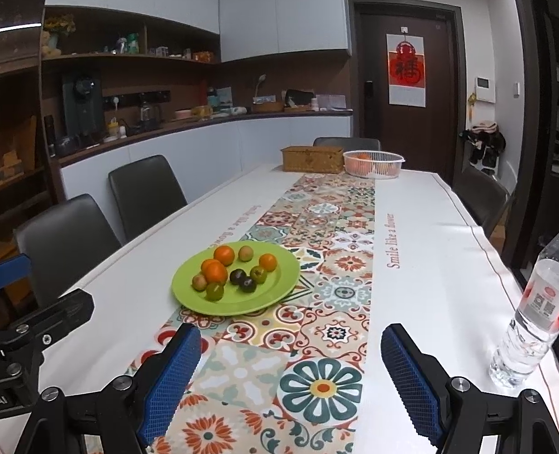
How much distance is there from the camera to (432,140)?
2.185m

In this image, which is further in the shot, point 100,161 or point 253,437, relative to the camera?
point 100,161

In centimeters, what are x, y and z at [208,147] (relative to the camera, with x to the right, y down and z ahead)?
(-48.1, -54.7, 181.5)

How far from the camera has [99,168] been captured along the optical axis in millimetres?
1020

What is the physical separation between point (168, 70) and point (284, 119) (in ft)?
3.400

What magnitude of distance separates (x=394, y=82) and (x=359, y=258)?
223.8 cm

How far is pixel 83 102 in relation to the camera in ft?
3.830

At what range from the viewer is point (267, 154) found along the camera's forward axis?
2233mm

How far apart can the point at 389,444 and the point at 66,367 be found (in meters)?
0.441

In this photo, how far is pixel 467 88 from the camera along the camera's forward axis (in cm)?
173.4

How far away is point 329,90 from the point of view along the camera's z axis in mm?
2126

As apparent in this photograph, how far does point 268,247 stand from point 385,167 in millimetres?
717

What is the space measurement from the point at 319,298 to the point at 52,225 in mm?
923

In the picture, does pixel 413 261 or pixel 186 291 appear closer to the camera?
pixel 186 291

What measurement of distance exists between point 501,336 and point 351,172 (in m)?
0.922

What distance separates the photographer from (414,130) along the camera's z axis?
2211mm

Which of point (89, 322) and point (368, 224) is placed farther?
point (368, 224)

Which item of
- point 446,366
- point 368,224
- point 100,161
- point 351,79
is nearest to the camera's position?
point 446,366

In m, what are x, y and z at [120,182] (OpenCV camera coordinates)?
(-0.702, -0.207, 1.082)

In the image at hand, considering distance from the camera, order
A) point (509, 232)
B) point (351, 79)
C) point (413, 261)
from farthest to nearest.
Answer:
1. point (351, 79)
2. point (509, 232)
3. point (413, 261)

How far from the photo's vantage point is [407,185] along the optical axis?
0.970m

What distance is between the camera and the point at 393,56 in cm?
199.2

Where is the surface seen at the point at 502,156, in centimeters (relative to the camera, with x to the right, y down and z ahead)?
(172.3, -59.3, 162.0)
